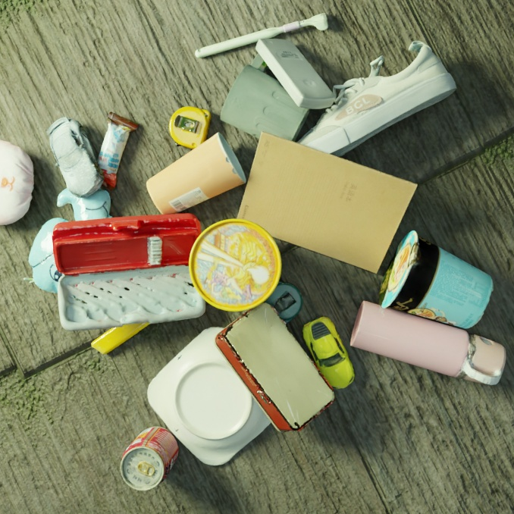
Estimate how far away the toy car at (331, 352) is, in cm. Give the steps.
Edge pixels: (313, 320), (345, 387)
Real span ≈ 10.5 cm
Span in pixels = √((345 - 313)² + (387 - 320)²) = 74 px
Focal length ≈ 700 px
Distance = focal length · real span / span in pixels = 700 · 10.5 / 74 = 99.3 cm
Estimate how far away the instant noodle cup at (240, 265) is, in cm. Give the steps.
Edge pixels: (188, 265), (281, 265)
Real span ≈ 12.6 cm
Span in pixels = 281 - 188 = 93 px
Distance = focal length · real span / span in pixels = 700 · 12.6 / 93 = 94.8 cm
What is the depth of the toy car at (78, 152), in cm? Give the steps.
Edge pixels: (60, 118), (89, 195)
Real span ≈ 11.5 cm
Span in pixels = √((89 - 60)² + (195 - 118)²) = 82 px
Distance = focal length · real span / span in pixels = 700 · 11.5 / 82 = 98.2 cm
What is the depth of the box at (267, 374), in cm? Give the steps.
Edge pixels: (239, 317), (312, 418)
Real span ≈ 16.9 cm
Span in pixels = √((312 - 239)² + (418 - 317)²) = 125 px
Distance = focal length · real span / span in pixels = 700 · 16.9 / 125 = 94.6 cm
